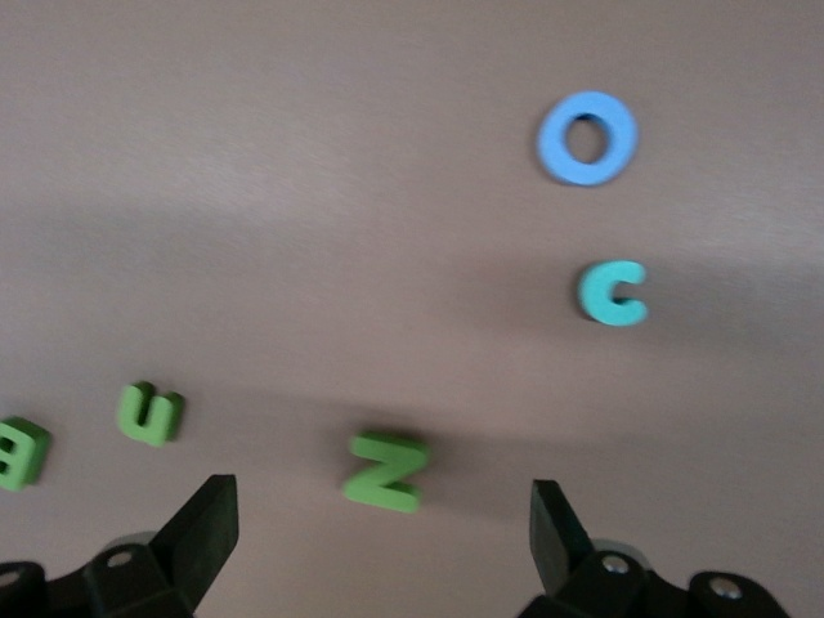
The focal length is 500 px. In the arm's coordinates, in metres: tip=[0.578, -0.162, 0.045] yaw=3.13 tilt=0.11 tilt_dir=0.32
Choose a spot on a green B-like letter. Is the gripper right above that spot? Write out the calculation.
Green B-like letter: pixel (23, 440)
Spot straight below the gripper: (401, 452)
Error right in the picture ≈ -0.175 m
Error up in the picture ≈ -0.001 m
Picture right, in the arm's axes = (cos(yaw), sin(yaw)) = (cos(3.13), sin(3.13)) = (-1.000, 0.012)
Picture up, in the arm's axes = (-sin(yaw), cos(yaw)) = (-0.012, -1.000)
Move = error right × picture right + error up × picture up = -0.175 × (-1.000, 0.012) + (-0.001) × (-0.012, -1.000) = (0.175, -0.001) m
Target = tip + move = (0.578, -0.162) + (0.175, -0.001) = (0.753, -0.163) m
Distance to move = √(0.175² + (-0.001)²) = 0.175 m
Lined up (within 0.02 m)? 0.175 ≥ 0.02, so no
